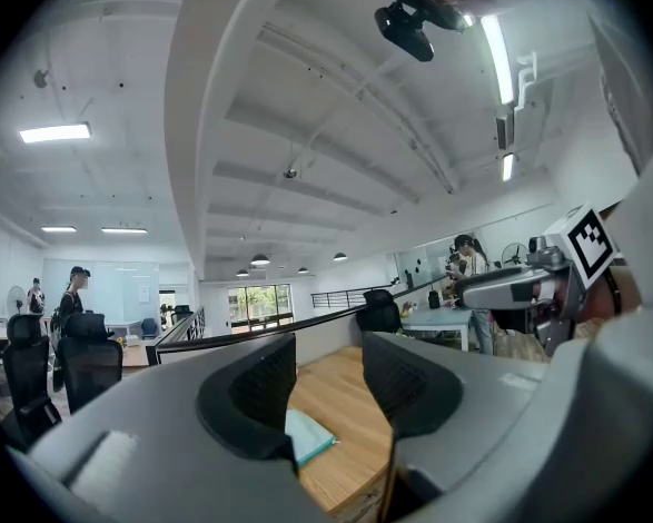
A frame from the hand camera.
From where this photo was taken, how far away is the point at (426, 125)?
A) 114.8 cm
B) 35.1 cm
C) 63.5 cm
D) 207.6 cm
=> D) 207.6 cm
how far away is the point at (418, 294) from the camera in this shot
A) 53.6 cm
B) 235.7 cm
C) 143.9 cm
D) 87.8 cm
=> B) 235.7 cm
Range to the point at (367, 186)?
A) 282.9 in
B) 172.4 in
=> B) 172.4 in
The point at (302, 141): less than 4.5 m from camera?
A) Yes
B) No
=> A) Yes
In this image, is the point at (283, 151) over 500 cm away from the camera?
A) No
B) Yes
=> A) No
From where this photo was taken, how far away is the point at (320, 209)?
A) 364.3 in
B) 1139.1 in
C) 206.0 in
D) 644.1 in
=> C) 206.0 in
